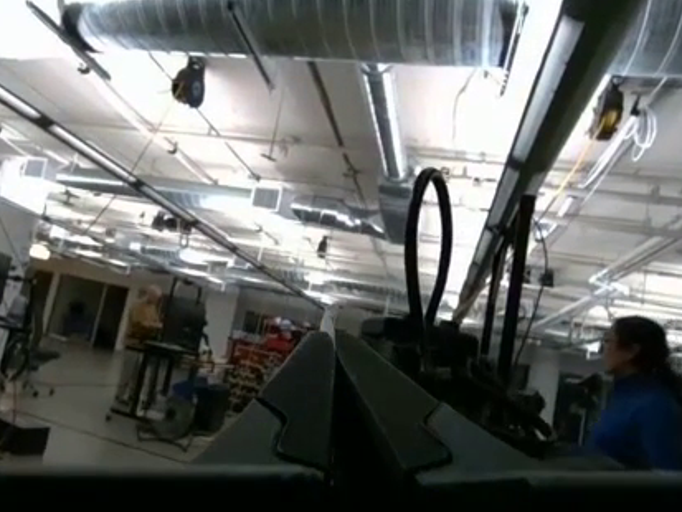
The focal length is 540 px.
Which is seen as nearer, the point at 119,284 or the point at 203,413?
the point at 203,413

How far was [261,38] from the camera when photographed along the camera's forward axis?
2.322 metres

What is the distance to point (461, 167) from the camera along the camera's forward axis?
3.881 meters

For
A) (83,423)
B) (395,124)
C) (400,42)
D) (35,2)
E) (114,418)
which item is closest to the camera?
(400,42)

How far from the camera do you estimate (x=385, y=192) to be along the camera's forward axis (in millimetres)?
4197

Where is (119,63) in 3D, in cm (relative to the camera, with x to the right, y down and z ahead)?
(-143.8, -125.2, 337.6)

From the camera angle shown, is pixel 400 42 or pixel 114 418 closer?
pixel 400 42

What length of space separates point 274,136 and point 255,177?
89.0 cm

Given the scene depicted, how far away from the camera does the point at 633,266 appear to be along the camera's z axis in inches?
189.52

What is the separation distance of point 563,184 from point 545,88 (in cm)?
222.1

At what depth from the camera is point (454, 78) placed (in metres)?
3.019

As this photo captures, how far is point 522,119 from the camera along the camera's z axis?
215.4 centimetres

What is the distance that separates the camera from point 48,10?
96.96 inches

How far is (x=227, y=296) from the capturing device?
503.7 centimetres

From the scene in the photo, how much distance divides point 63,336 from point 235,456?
5235mm

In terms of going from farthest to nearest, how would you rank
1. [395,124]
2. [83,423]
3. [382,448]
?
[83,423] → [395,124] → [382,448]

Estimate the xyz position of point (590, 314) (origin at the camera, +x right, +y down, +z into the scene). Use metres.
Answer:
(2.241, 0.537, 5.070)

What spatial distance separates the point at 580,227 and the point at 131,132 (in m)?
3.748

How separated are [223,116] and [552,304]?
10.902 ft

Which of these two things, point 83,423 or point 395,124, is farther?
point 83,423

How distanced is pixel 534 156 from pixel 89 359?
4081mm

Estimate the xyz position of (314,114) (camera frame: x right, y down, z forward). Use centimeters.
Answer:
(-18.8, -95.9, 367.9)

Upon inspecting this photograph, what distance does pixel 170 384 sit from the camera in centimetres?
462.6
